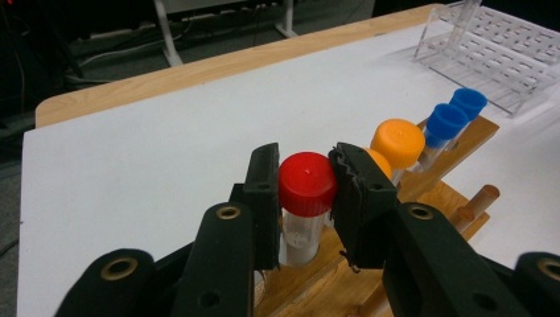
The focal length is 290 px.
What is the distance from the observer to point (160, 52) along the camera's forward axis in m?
1.695

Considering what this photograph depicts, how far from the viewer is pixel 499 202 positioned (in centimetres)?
25.3

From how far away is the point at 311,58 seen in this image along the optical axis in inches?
16.61

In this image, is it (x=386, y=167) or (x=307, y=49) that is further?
(x=307, y=49)

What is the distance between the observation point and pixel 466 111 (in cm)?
14.9

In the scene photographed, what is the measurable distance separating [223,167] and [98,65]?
1705 mm

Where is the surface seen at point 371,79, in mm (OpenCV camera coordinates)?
(124, -107, 386)

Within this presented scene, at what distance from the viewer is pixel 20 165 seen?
109.7 centimetres

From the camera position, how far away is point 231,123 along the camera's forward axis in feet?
1.047

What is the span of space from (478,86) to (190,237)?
1.281 ft

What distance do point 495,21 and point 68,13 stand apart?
2074 mm

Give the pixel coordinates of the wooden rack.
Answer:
(428,192)

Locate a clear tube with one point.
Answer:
(304,198)

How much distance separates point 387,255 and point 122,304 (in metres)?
0.061

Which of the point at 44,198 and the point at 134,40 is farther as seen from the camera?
the point at 134,40

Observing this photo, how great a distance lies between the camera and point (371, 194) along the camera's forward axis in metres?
0.072

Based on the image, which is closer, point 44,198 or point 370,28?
point 44,198

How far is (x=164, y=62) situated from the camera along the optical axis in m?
1.616

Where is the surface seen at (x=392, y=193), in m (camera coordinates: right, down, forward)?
(0.029, 0.009, 0.072)
